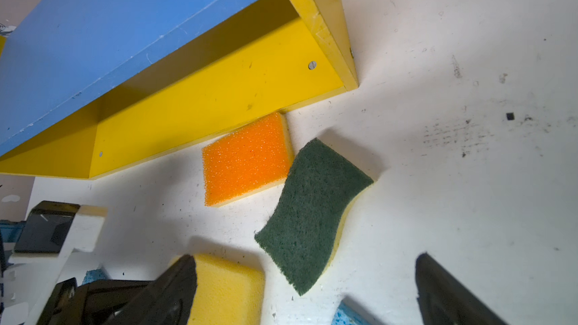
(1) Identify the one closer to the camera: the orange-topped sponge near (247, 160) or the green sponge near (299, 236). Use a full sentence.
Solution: In this photo, of the orange-topped sponge near (247, 160) and the green sponge near (299, 236), the one closer to the camera is the green sponge.
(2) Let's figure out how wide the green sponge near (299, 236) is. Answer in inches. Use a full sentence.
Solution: The true width of the green sponge near (299, 236) is 2.5 in.
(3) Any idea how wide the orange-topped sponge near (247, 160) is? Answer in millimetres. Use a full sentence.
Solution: The real width of the orange-topped sponge near (247, 160) is roughly 71 mm.
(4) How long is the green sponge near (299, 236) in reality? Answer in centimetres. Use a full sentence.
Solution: Judging from the image, the green sponge near (299, 236) is about 11.0 cm long.
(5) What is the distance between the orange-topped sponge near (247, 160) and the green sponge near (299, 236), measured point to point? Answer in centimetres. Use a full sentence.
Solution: The distance separating the orange-topped sponge near (247, 160) and the green sponge near (299, 236) is roughly 9.5 cm.
